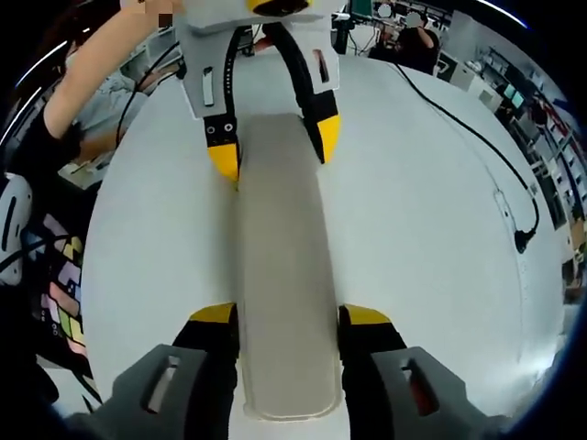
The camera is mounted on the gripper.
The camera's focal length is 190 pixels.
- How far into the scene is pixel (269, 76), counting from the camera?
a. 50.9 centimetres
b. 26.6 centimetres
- b
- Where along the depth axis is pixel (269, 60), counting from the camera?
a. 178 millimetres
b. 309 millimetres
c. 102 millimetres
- b
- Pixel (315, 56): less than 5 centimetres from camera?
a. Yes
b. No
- b
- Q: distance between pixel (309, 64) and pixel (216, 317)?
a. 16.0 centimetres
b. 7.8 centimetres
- a
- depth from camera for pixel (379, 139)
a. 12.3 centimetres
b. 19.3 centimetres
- b
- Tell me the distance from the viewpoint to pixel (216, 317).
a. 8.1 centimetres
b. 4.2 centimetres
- a
